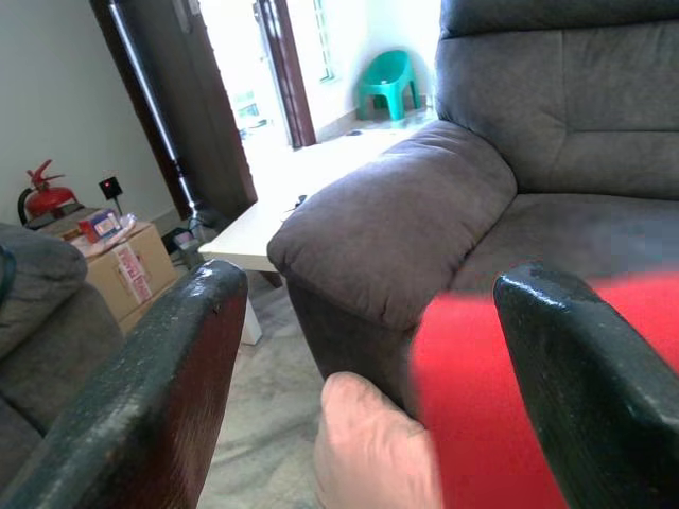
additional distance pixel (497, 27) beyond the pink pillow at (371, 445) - 10.0 in
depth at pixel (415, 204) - 26.6 in
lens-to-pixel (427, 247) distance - 24.7 in
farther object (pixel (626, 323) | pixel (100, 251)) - pixel (100, 251)
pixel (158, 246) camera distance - 45.2 in
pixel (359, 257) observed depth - 23.0 in
